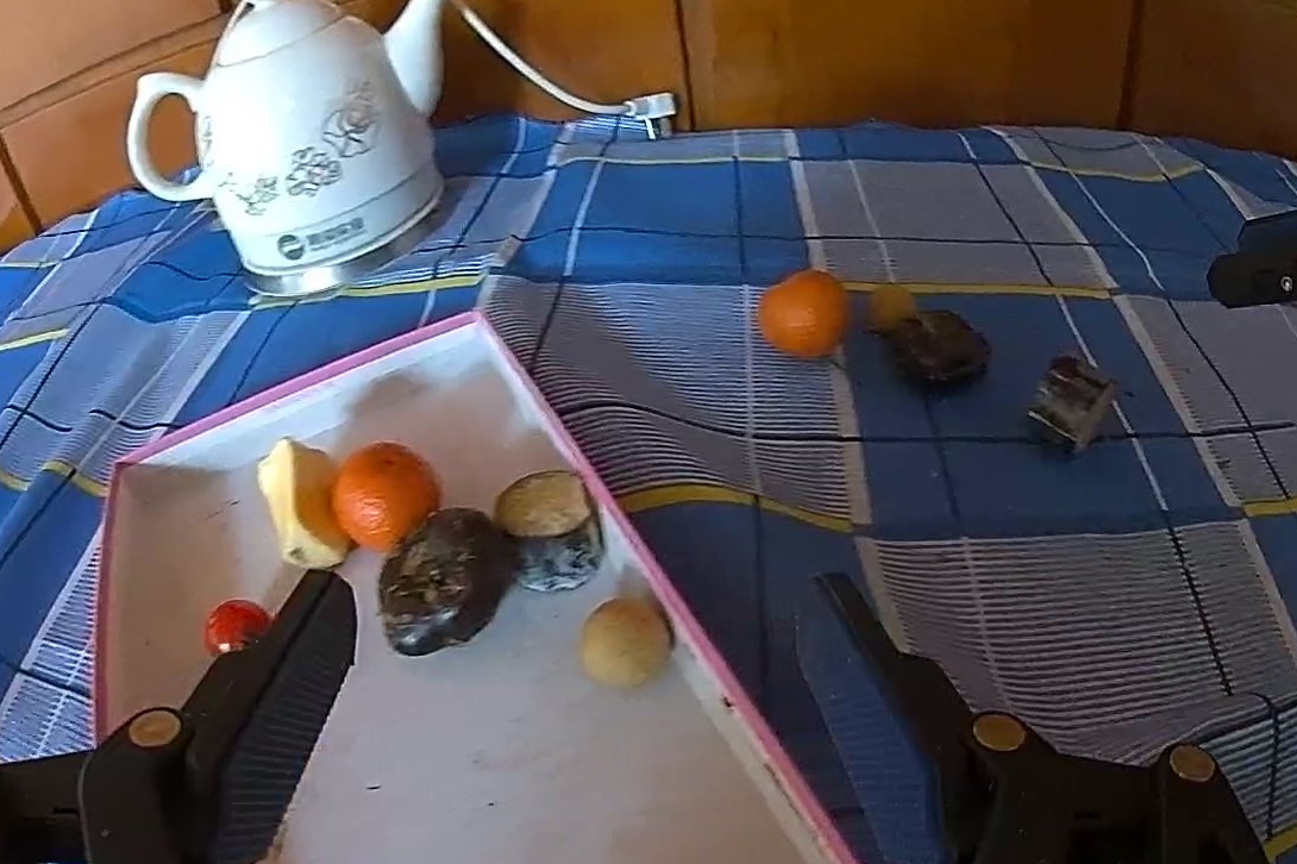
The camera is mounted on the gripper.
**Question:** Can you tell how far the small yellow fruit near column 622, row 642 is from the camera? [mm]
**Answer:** The small yellow fruit near column 622, row 642 has a depth from the camera of 197 millimetres.

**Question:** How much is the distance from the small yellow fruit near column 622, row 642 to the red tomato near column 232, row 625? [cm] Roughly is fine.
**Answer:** From the small yellow fruit near column 622, row 642 to the red tomato near column 232, row 625 it is 13 centimetres.

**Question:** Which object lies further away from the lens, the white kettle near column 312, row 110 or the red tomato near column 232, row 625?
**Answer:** When the white kettle near column 312, row 110 and the red tomato near column 232, row 625 are compared by camera distance, the farther is the white kettle.

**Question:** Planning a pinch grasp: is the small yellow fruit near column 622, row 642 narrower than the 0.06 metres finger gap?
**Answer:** Yes.

